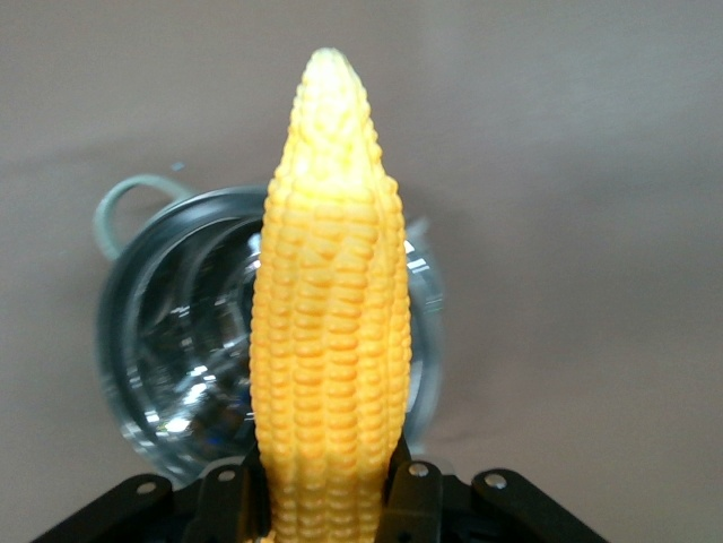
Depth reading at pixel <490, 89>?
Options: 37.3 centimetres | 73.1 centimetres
37.3 centimetres
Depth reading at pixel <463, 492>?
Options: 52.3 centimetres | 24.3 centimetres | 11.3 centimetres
11.3 centimetres
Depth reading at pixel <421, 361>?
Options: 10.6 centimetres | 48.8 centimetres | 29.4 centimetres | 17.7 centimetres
29.4 centimetres
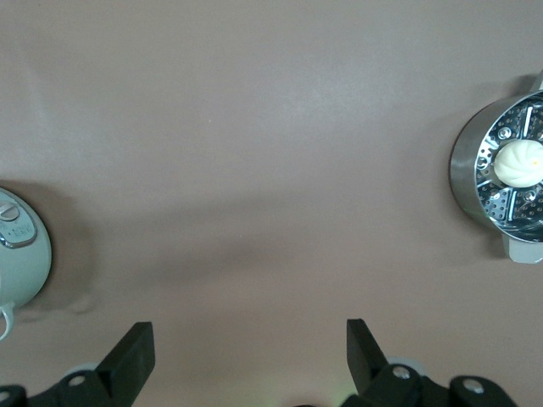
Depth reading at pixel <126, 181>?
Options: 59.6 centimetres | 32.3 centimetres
59.6 centimetres
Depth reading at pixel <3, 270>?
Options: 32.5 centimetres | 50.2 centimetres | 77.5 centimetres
50.2 centimetres
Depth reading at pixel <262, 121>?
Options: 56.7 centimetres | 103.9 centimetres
56.7 centimetres
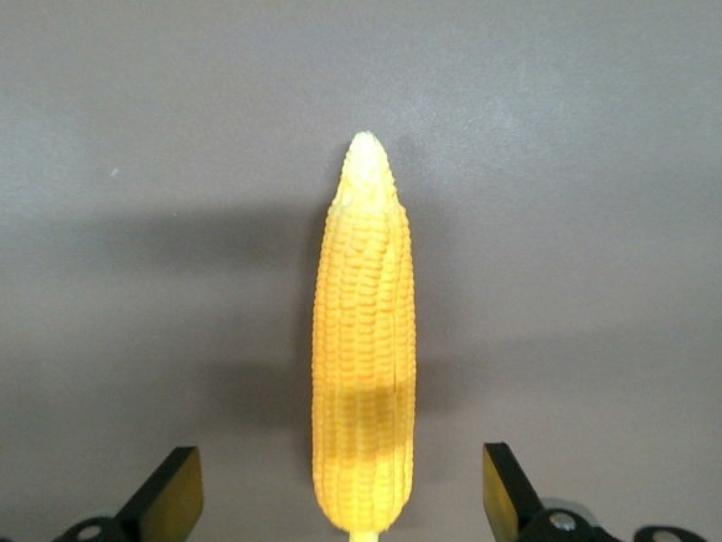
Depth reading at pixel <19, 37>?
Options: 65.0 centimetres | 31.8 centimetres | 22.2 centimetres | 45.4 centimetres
22.2 centimetres
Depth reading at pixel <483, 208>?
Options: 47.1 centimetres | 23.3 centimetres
23.3 centimetres
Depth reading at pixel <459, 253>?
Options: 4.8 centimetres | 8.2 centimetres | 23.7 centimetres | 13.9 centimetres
23.7 centimetres
